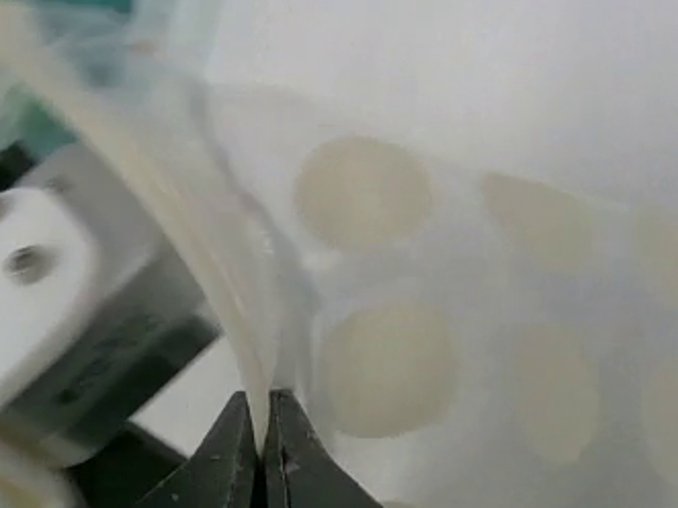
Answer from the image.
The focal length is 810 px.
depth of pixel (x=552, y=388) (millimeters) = 289
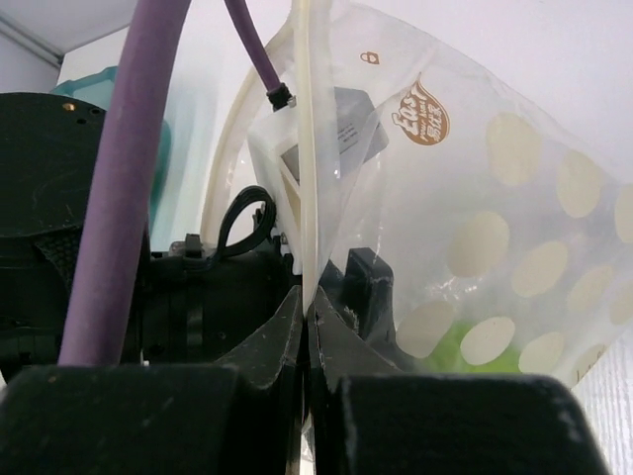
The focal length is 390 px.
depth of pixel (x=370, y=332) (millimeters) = 157
